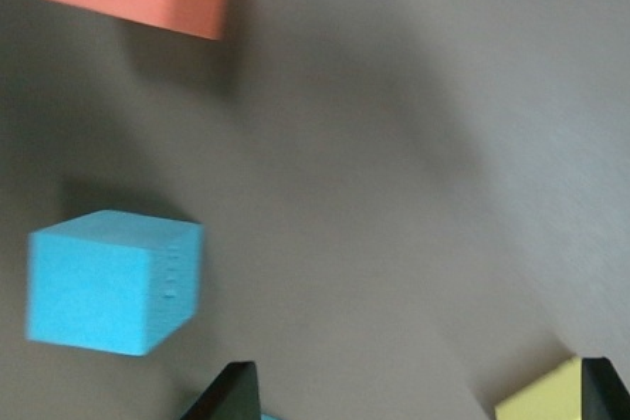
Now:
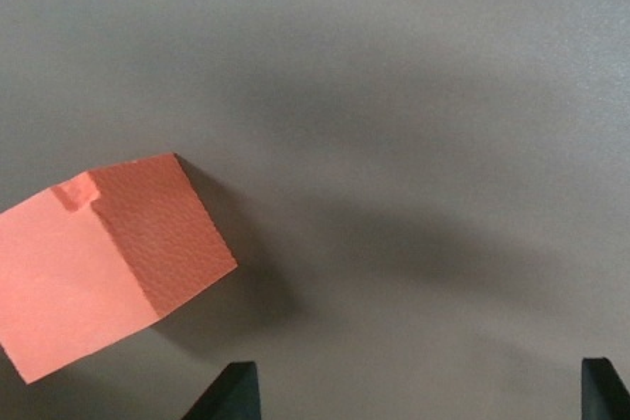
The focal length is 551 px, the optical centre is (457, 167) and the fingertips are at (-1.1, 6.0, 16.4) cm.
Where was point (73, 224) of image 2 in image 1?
out of view
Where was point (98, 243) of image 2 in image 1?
out of view
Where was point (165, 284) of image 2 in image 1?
[180, 11]
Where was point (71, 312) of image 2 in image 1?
out of view
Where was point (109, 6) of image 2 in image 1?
out of view
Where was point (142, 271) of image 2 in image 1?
out of view
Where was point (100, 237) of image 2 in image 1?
out of view
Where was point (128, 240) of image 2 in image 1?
out of view
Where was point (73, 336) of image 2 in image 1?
out of view
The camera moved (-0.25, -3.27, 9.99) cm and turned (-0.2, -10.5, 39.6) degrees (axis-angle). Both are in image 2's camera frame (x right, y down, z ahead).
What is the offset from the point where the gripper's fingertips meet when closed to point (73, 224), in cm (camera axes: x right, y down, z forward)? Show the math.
Match in image 1: out of view, so can't triangulate
Depth ≈ 19.2 cm
Right of the camera ≈ -13.6 cm
Down from the camera ≈ 2.0 cm
Offset = (right, down, depth) - fingertips = (-13.6, 2.0, 19.2) - (-1.1, 6.0, 16.4) = (-12.5, -4.0, 2.8) cm
Between the fingers? no
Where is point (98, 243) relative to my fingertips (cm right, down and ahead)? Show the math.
Match in image 1: out of view, so can't triangulate
Depth ≈ 19.3 cm
Right of the camera = (x - centre x) * depth / focal length = (98 - 457) * 19.3 / 551 = -12.6 cm
Down from the camera = (y - centre y) * depth / focal length = (243 - 167) * 19.3 / 551 = 2.7 cm
Offset = (right, down, depth) - fingertips = (-12.6, 2.7, 19.3) - (-1.1, 6.0, 16.4) = (-11.5, -3.3, 2.9) cm
Between the fingers? no
